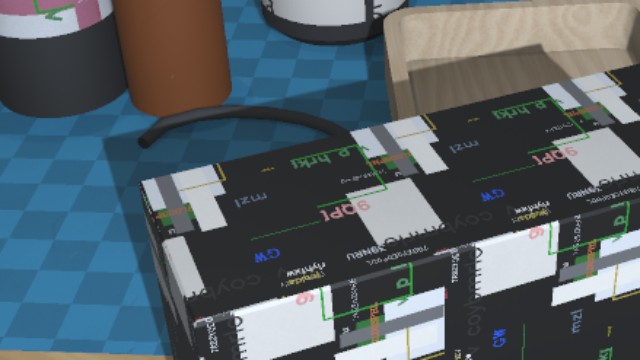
Range to the box @ 481,289?
=> 27.6 cm
Range to the point at 563,126?
=> 30.7 cm
Range to the point at 309,13?
=> 54.3 cm
Range to the point at 570,60?
=> 52.8 cm
Range to the point at 185,152?
=> 48.9 cm
Range to the point at 312,34?
=> 54.9 cm
So how far away from us is the point at 496,252 in this picture?
=> 27.1 cm
